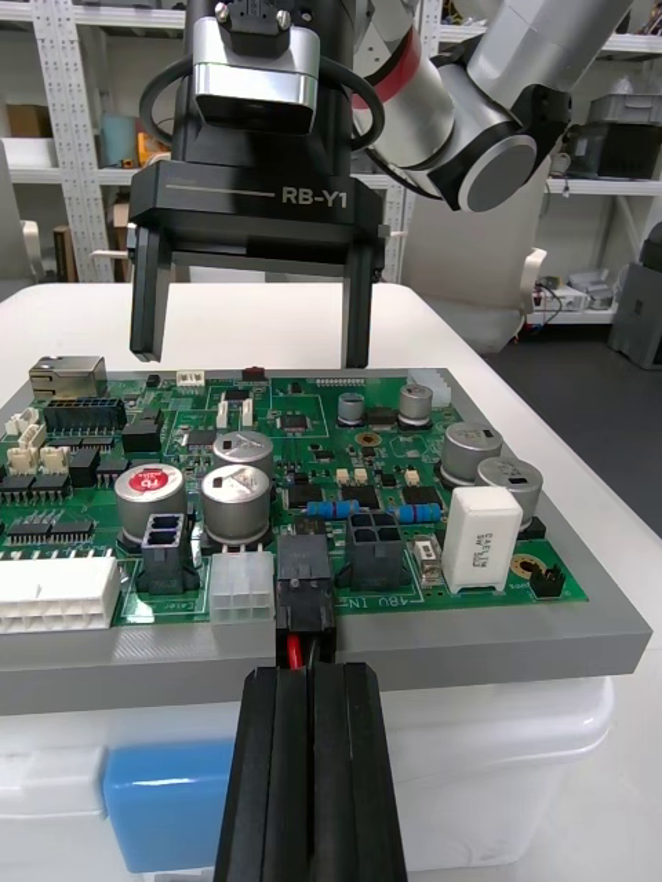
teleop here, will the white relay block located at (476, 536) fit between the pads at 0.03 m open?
Yep.

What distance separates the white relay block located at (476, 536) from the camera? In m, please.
0.124 m.

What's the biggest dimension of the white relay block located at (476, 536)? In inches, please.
1.0 in.

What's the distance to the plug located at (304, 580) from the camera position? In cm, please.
11.7 cm.

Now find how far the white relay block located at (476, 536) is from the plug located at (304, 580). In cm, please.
4.1 cm.

